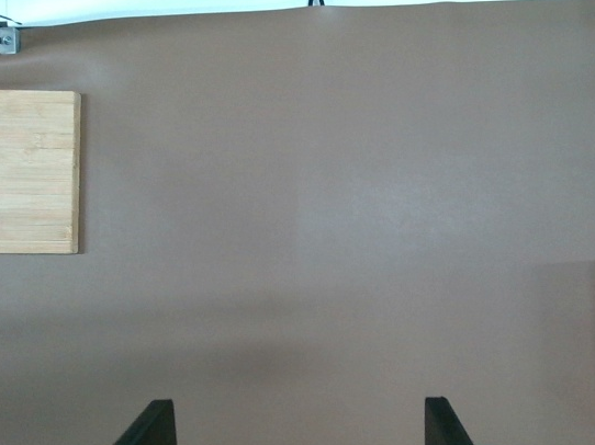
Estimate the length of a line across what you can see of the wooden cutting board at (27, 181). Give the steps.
True span ≈ 23.8 cm
Edges: (27, 91), (27, 252)
Span in the image = 252 - 91 = 161 px
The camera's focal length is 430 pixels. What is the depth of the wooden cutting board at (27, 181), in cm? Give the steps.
Depth = focal length * true span / span in the image = 430 * 23.8 / 161 = 63.6 cm
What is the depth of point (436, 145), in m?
0.628
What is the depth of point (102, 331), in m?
0.631
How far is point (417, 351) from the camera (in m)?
0.625
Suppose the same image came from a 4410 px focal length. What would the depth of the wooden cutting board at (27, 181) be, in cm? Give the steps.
Depth = focal length * true span / span in the image = 4410 * 23.8 / 161 = 651.9 cm
